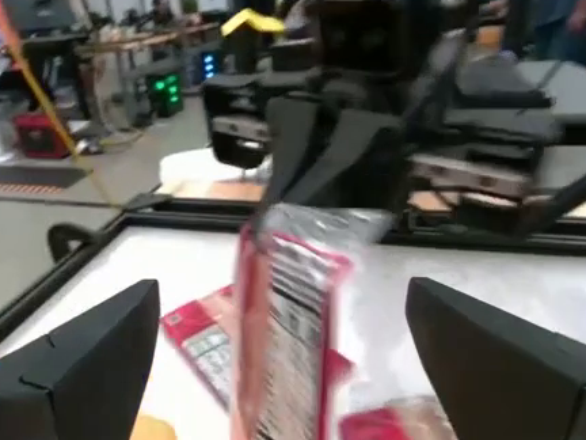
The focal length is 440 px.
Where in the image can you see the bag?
[284, 334]

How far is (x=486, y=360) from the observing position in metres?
0.080

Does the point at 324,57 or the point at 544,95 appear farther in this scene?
the point at 544,95

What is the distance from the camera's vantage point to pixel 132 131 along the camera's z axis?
4.504 metres

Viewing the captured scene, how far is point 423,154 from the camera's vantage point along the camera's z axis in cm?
22.6

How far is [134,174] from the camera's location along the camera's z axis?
11.149 ft

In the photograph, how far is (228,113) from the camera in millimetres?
277

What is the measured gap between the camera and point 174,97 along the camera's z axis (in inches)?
203.07

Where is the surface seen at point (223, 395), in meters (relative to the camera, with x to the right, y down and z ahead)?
(-0.055, 0.137, 0.336)

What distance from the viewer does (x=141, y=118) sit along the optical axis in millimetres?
4884

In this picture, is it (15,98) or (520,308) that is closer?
(520,308)

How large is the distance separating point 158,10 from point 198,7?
18.35 inches

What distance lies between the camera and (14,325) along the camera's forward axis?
16.55 inches

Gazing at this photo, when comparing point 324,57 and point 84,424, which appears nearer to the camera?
point 84,424

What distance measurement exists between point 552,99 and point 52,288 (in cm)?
88.8

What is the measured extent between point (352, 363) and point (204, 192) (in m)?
0.414

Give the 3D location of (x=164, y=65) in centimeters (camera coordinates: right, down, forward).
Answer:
(-153.2, -183.3, 510.7)

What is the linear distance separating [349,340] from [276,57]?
2.343 feet
